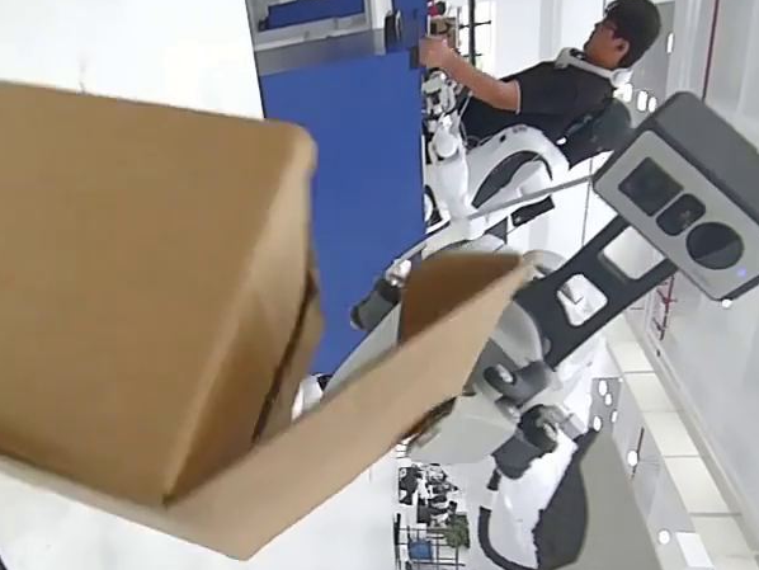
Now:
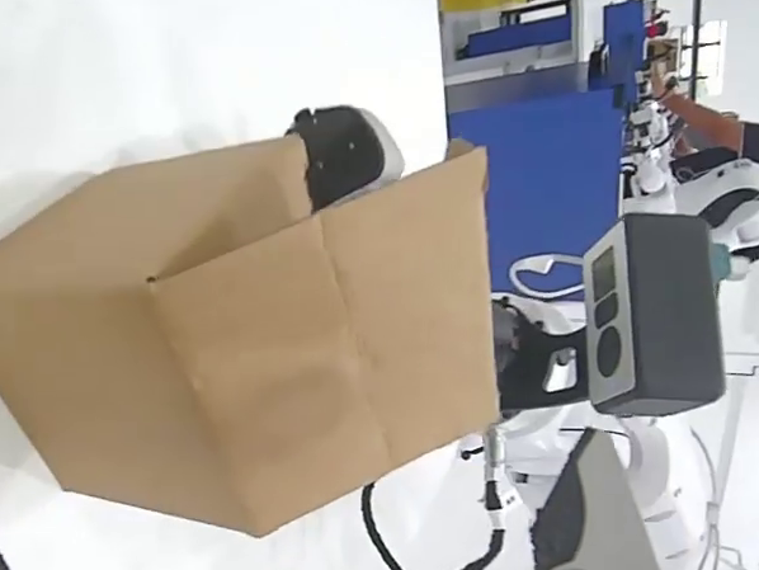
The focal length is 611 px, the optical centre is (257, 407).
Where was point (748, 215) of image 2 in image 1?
[528, 174]
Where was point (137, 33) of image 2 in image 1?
out of view
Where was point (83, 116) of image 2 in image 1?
out of view
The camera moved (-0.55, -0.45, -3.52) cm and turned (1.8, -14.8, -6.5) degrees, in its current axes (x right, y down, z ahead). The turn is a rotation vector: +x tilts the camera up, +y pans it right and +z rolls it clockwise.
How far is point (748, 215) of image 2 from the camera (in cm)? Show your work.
In image 1: (528, 174)
Lens distortion: too large to triangulate
Estimated depth ≈ 188.2 cm
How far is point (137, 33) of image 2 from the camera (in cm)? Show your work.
In image 1: out of view, so can't triangulate
Estimated depth ≈ 22.3 cm
